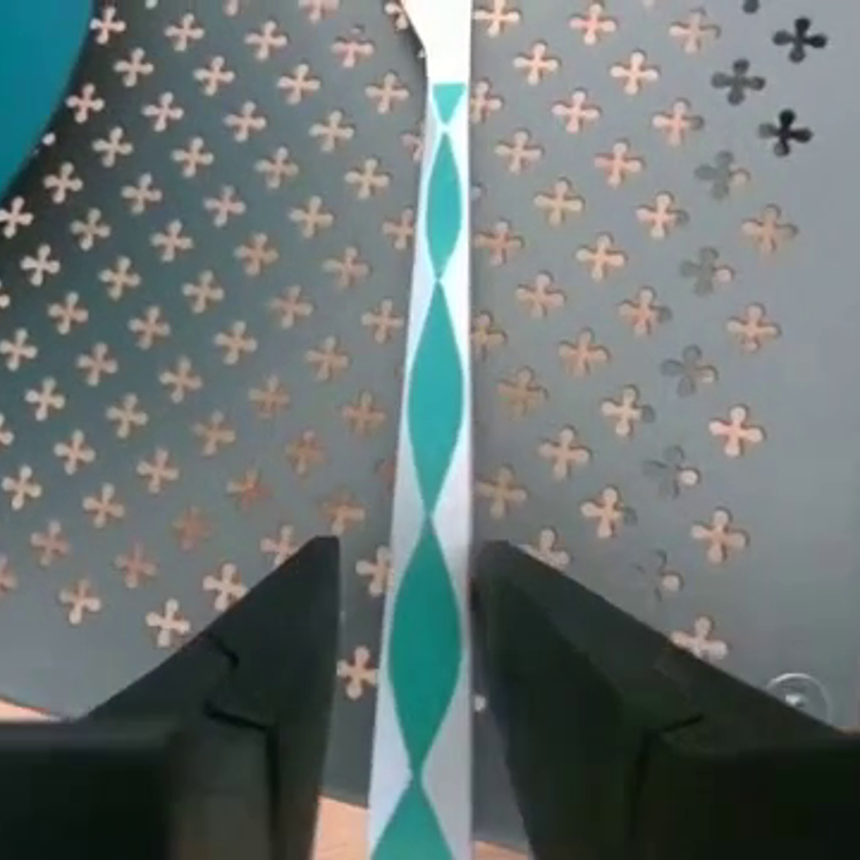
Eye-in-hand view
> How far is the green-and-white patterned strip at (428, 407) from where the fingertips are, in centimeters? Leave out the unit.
2.6
